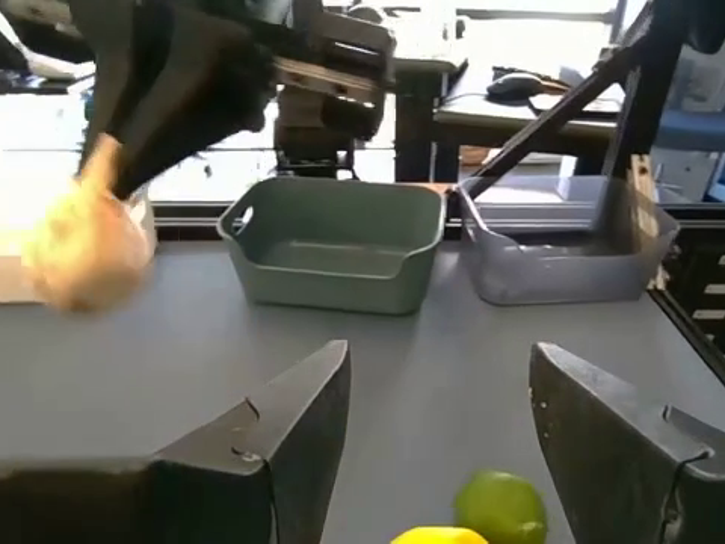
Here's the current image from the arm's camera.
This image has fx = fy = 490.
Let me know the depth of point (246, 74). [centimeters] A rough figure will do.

Point (246, 74) sits about 21 cm away.

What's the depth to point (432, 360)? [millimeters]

The camera is 407 mm from point (432, 360).

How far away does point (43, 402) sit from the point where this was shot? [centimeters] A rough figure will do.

It's about 38 cm away.

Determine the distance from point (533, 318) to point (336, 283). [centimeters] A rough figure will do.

It comes to 19 cm.

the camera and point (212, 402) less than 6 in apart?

no

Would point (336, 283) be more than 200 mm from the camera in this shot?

yes

